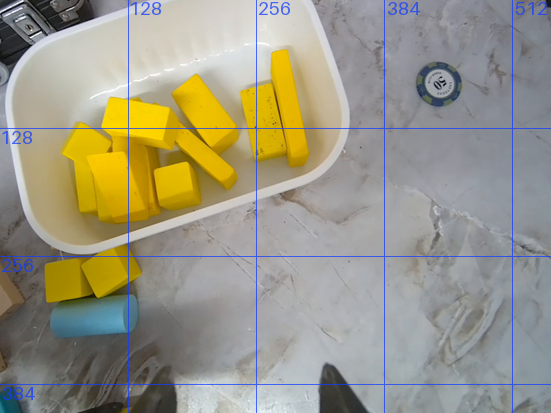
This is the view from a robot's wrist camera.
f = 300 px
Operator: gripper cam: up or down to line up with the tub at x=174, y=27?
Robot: It has to go up to point at the tub at x=174, y=27.
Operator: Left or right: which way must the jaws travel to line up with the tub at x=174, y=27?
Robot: Left!
